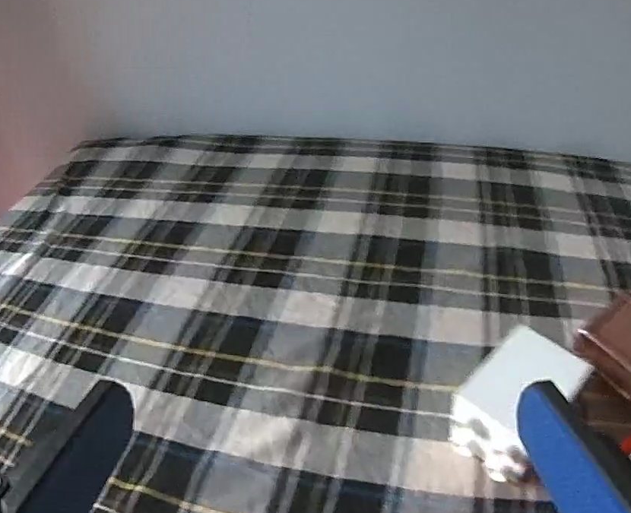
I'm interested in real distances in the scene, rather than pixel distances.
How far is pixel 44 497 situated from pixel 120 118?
402 mm

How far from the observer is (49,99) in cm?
40.4

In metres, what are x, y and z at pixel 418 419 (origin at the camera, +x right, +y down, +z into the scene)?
(0.038, 0.061, 0.164)

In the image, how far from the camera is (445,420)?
162 mm

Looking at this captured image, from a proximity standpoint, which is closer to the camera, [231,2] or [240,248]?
[240,248]

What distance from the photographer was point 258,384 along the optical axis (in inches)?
7.22

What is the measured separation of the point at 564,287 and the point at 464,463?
0.360 ft

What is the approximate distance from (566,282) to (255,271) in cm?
16.0

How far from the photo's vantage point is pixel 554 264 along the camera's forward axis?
221 mm

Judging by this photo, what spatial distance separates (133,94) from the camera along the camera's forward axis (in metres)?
0.38

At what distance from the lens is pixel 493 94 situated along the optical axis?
0.30m

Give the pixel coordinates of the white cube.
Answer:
(520, 395)

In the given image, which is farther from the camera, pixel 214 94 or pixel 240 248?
pixel 214 94

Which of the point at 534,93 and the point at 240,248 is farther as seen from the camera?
the point at 534,93

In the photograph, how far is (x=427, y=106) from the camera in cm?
32.6

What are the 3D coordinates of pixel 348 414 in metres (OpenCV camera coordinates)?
(0.012, 0.060, 0.169)

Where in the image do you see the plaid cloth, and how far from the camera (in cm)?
[261, 304], 22.0 cm

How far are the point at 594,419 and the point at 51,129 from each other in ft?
1.70

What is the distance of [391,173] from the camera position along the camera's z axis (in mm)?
305
